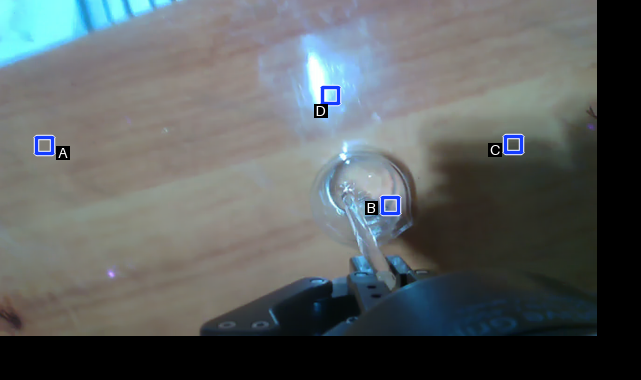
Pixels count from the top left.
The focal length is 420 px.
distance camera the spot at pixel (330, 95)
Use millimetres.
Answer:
approx. 384 mm
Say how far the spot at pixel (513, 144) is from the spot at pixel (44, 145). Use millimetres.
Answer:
approx. 453 mm
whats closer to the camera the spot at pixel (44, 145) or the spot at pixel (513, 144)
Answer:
the spot at pixel (513, 144)
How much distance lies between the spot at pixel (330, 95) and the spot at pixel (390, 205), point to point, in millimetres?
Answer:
approx. 113 mm
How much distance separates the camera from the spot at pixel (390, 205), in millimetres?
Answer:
approx. 379 mm
